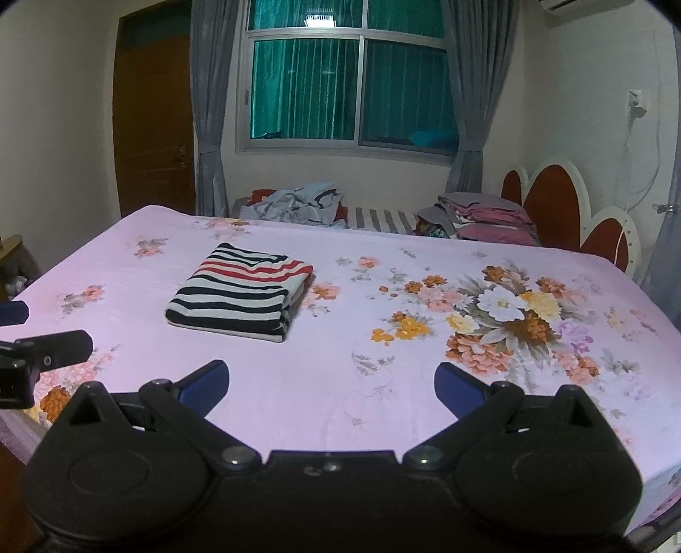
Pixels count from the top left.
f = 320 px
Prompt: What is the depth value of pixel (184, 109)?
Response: 191.2 centimetres

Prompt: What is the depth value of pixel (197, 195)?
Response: 212.9 centimetres

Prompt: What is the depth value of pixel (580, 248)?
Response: 119.4 centimetres

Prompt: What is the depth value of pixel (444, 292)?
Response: 67.6 centimetres

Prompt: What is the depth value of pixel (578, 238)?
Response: 121.0 centimetres

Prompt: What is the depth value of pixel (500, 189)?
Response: 209.6 centimetres

